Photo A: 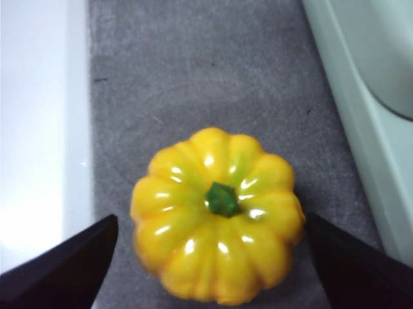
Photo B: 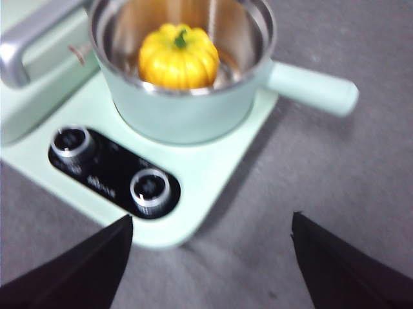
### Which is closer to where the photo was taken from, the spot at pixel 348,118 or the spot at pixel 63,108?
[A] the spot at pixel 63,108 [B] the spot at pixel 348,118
[A]

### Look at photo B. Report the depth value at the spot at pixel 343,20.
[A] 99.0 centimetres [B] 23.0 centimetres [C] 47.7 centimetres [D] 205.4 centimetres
[C]

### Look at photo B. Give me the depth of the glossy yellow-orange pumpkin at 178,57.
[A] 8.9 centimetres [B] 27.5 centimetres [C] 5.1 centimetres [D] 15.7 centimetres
[B]

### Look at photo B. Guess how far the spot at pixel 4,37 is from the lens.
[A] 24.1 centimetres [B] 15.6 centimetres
[A]

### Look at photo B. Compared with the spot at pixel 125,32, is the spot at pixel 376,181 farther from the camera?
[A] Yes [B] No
[A]

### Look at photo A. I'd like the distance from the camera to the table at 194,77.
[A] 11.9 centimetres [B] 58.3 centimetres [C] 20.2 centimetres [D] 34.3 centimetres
[C]

